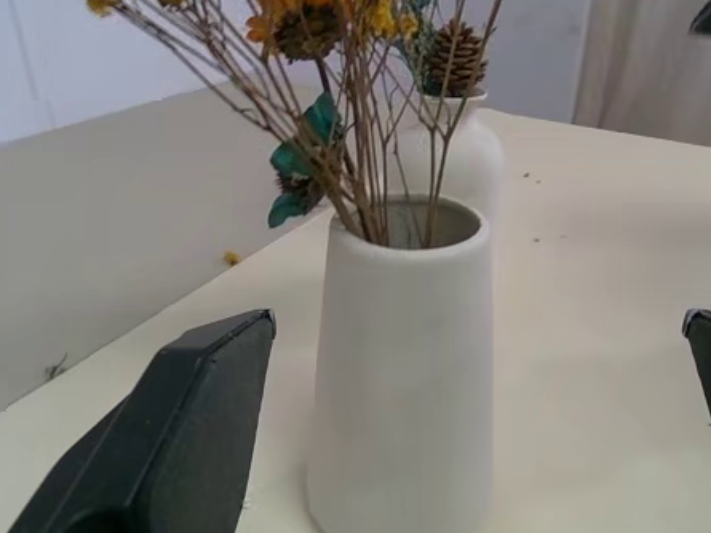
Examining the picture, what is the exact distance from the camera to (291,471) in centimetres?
29.5

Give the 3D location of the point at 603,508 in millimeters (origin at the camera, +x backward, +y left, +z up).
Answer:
(-270, -112, -110)

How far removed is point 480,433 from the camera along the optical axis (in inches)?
9.59

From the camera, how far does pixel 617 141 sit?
74.5 centimetres

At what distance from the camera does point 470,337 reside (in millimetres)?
218

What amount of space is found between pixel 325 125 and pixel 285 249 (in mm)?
291

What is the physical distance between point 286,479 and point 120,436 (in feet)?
0.782

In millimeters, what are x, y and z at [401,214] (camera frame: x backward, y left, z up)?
(-241, -18, 20)

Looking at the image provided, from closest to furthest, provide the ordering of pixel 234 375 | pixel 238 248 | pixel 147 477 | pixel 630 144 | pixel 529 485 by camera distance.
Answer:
pixel 147 477 < pixel 234 375 < pixel 529 485 < pixel 238 248 < pixel 630 144

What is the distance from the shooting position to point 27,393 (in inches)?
13.91

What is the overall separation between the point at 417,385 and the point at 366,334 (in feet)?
0.084

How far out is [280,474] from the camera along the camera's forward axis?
0.294 m

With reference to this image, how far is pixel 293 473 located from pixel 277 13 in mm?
200

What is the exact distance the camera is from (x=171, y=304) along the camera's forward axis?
0.428 metres

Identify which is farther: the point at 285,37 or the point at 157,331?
the point at 157,331

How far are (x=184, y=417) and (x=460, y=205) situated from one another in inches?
6.91

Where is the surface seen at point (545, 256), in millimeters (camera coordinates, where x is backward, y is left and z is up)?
(-478, -148, 8)

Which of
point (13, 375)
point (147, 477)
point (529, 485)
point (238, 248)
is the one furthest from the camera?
point (238, 248)

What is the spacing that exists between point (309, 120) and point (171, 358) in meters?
0.135

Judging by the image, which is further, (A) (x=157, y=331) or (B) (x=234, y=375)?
(A) (x=157, y=331)

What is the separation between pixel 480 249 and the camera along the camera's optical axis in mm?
208

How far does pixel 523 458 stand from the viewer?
0.297 meters
